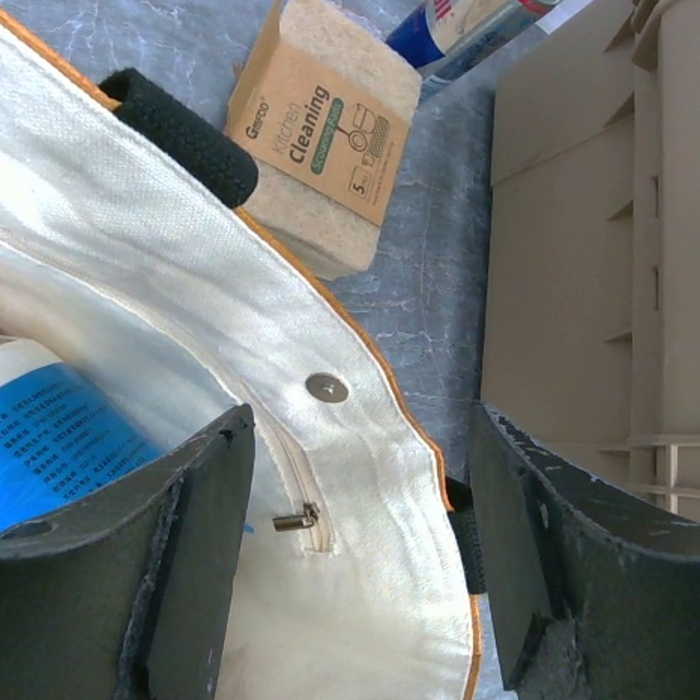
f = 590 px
Input: What's the distance from my viewpoint to the cloth bag at (77, 238), in metres? Answer in a sentence.
Output: The distance between the lens and the cloth bag at (77, 238) is 0.143 meters.
Input: How much do the fingers need to go left or right to get in line with the drink can at (467, 20), in metres? Answer in a sentence.
Output: Lining my fingers up with the drink can at (467, 20) takes a sideways move of 0.065 meters to the right.
Input: The blue label at (44, 440): nearer than 0.07 meters to the end effector's fingertips?
Output: nope
Input: left/right distance from the fingertips to the cloth bag at (77, 238)
Use metres. Answer in a sentence.
Output: The side offset from the fingertips to the cloth bag at (77, 238) works out to 0.069 meters to the left.
Input: Estimate how far from the lens the drink can at (467, 20) is. Use metres. Answer in a sentence.
Output: The scene depth at the drink can at (467, 20) is 0.359 meters.
